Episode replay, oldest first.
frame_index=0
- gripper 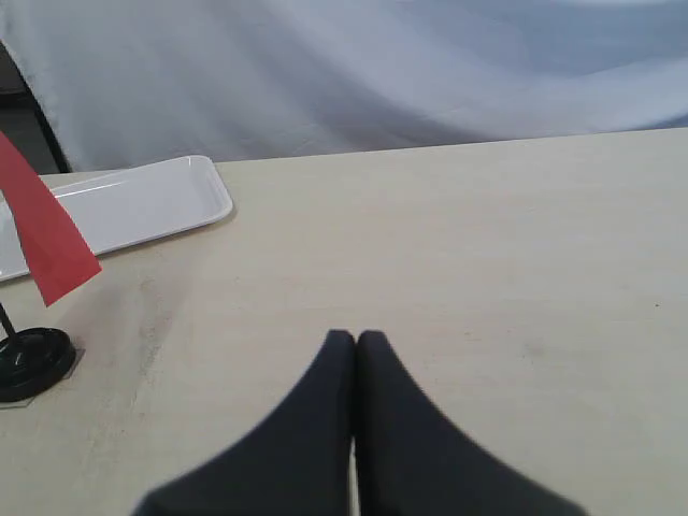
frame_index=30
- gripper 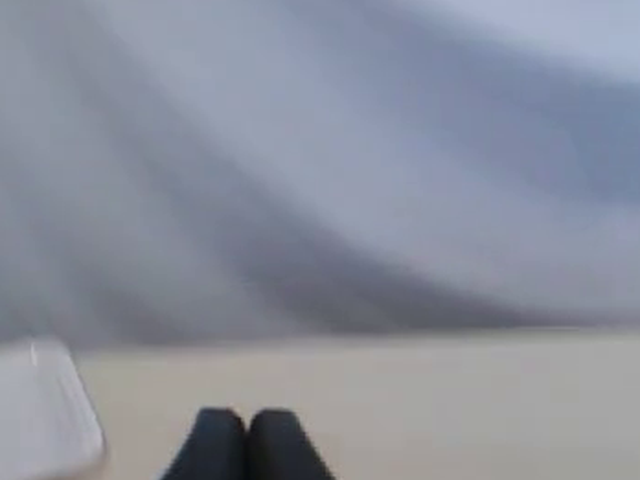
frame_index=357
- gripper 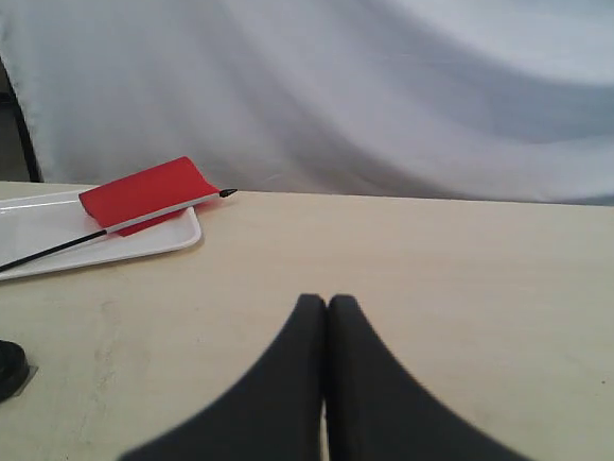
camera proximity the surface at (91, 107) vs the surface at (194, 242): The surface at (194, 242)
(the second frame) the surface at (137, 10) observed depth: 40.6 inches
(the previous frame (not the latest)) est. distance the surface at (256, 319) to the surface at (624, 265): 18.9 inches
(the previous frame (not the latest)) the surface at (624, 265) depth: 48.4 inches
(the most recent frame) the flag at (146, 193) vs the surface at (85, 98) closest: The flag at (146, 193)
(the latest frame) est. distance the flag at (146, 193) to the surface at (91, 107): 26.1 inches
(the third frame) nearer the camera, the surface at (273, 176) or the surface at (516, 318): The surface at (516, 318)
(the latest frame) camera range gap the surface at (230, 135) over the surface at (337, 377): 41.3 inches
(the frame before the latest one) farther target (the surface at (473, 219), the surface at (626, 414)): The surface at (473, 219)
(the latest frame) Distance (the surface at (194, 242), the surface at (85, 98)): 30.2 inches
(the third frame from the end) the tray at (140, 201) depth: 24.4 inches
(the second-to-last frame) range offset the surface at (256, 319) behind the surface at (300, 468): 43.0 inches
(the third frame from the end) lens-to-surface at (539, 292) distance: 16.4 inches
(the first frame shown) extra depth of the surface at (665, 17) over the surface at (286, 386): 27.1 inches
